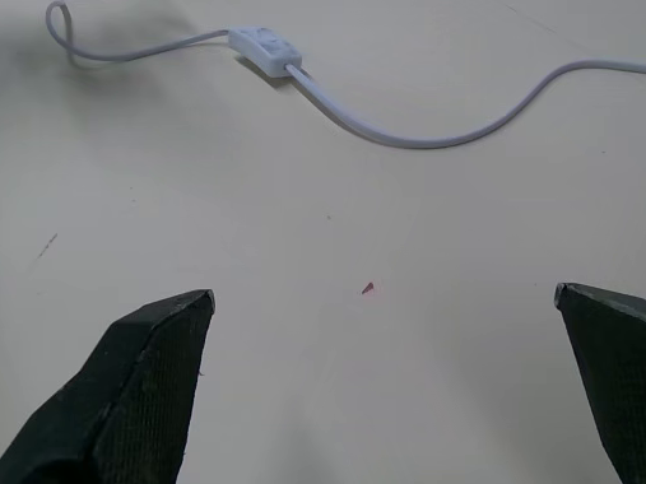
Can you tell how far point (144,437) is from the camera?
The depth is 2.6 inches.

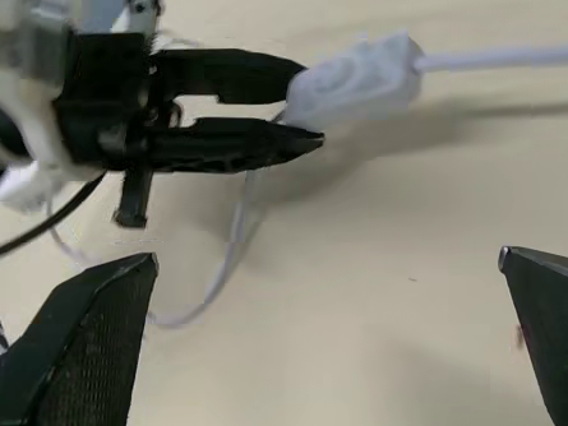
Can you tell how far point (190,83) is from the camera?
The depth is 9.0 inches.

